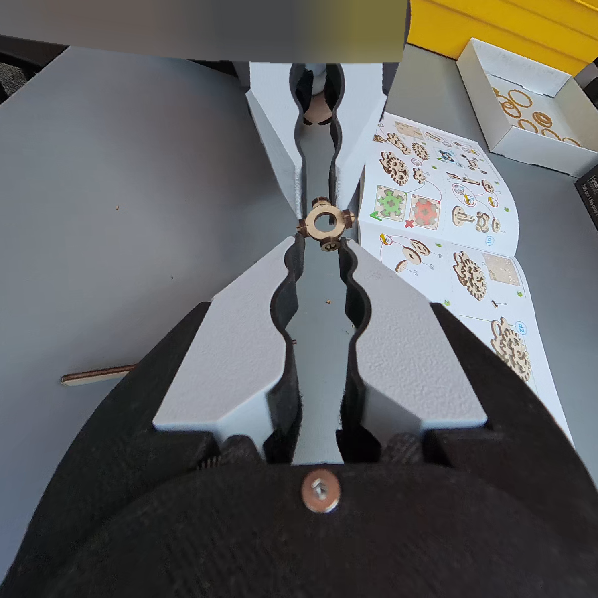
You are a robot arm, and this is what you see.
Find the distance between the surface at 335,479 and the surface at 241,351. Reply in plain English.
Straight-line distance, the surface at 335,479 to the surface at 241,351: 0.038 metres.
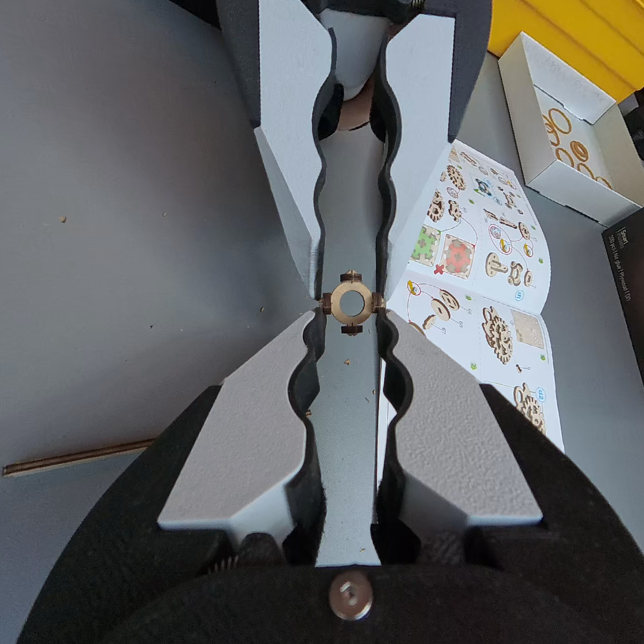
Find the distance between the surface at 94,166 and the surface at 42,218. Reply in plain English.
Straight-line distance, the surface at 94,166 to the surface at 42,218: 0.035 metres.
